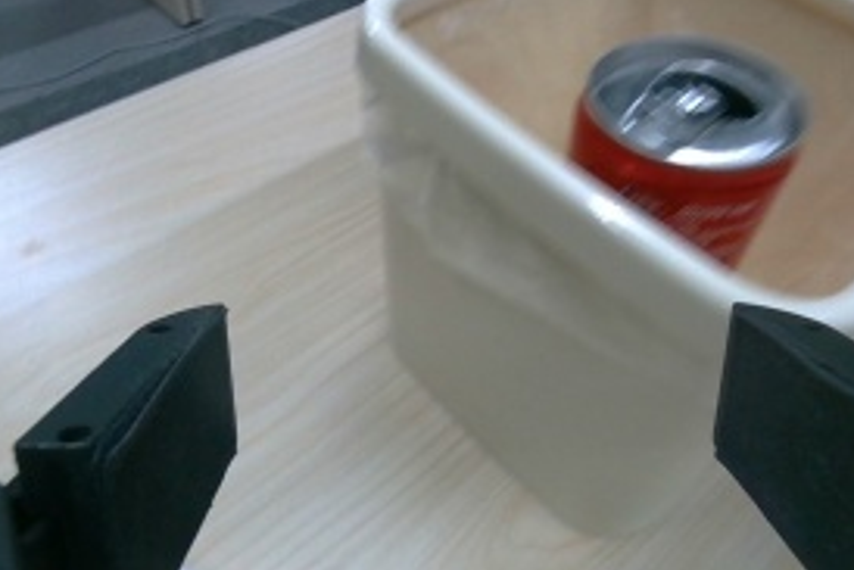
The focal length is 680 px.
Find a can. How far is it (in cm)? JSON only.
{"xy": [690, 116], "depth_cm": 16.6}
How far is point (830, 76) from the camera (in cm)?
23.9
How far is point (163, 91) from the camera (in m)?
0.413
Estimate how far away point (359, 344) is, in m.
0.302
